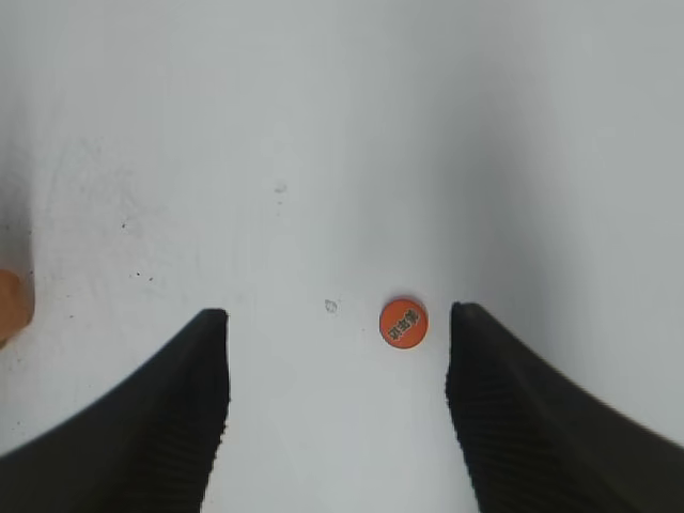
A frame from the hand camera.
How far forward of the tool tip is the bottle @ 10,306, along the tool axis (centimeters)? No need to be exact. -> 20 centimeters
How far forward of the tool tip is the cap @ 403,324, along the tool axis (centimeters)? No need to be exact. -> 16 centimeters
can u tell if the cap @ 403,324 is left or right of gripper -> right
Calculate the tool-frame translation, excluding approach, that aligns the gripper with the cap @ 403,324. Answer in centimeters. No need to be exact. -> 4 centimeters to the right, 10 centimeters down
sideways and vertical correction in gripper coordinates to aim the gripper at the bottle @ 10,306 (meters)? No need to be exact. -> 0.21 meters to the left, 0.11 meters down
